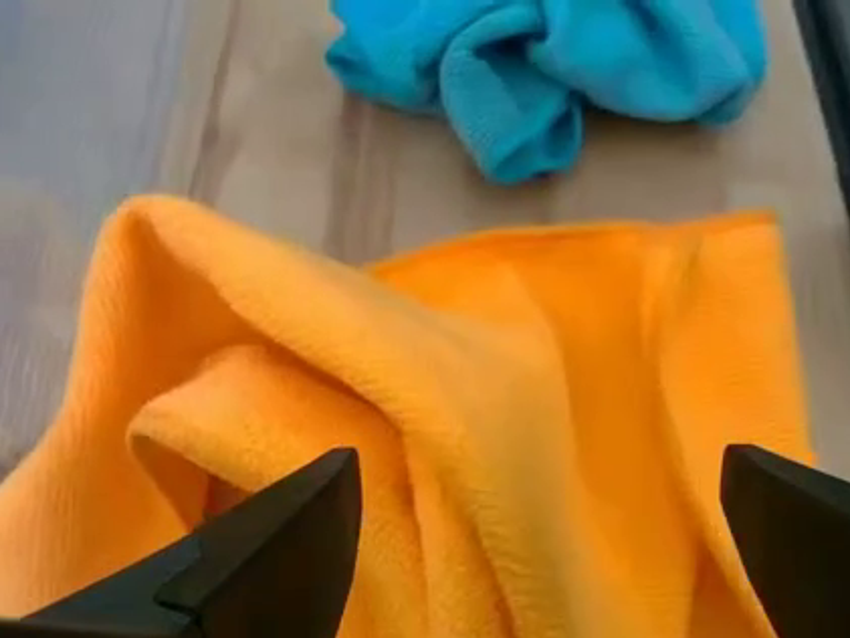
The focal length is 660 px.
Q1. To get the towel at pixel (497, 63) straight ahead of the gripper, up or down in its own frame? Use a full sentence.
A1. To aim directly at the towel at pixel (497, 63), the end effector must shift, in its own frame, up.

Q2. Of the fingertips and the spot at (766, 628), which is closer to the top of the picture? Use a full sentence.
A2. The fingertips are nearer the top of the picture than the spot at (766, 628).

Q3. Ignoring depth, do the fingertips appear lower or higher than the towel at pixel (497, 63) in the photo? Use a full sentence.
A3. The fingertips are lower in the photo.

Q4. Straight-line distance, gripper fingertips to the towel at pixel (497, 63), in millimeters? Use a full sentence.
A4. From the end effector fingertips to the towel at pixel (497, 63) it is 161 millimetres.

